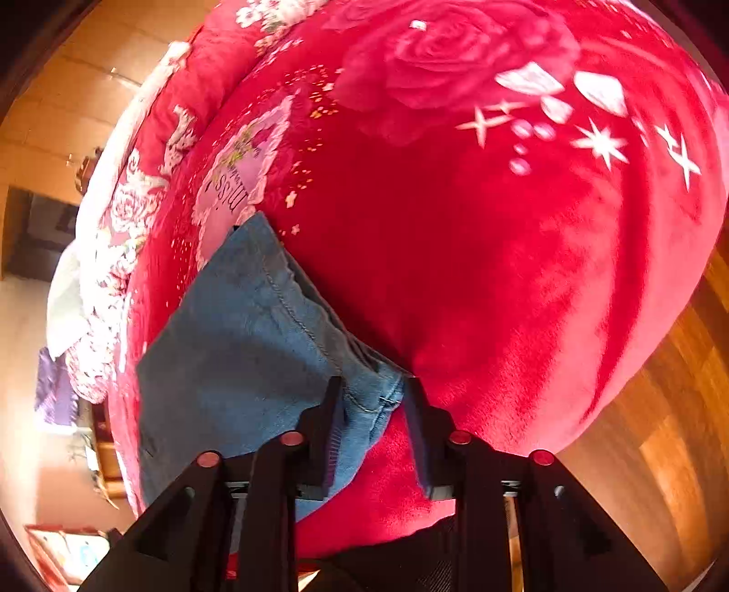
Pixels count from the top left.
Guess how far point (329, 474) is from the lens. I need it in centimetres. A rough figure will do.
7

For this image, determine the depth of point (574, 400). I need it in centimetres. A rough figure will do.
9

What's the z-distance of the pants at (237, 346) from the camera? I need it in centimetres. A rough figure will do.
17

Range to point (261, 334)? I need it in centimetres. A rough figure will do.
16

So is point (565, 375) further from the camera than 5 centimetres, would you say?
yep

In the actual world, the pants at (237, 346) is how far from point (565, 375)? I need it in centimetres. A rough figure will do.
19

